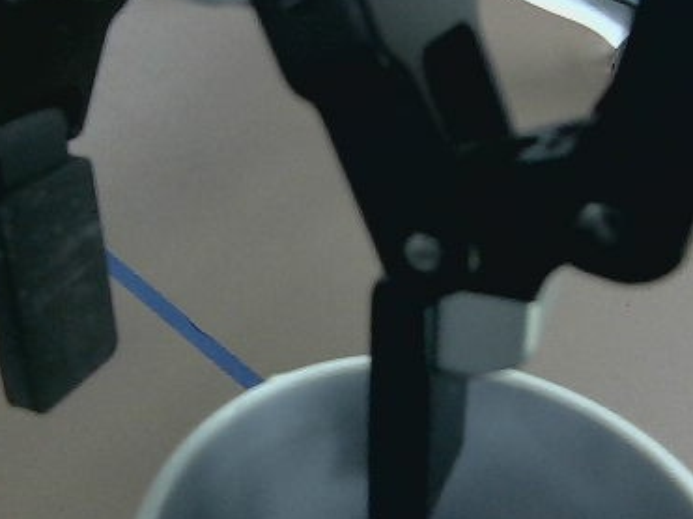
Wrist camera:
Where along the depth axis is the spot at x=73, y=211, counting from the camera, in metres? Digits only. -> 0.15
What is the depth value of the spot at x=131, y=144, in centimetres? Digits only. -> 53
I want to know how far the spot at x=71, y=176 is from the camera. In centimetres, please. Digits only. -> 14
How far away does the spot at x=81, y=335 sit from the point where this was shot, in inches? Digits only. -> 6
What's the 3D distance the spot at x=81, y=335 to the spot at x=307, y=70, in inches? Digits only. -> 3
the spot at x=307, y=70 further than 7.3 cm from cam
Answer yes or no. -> Yes
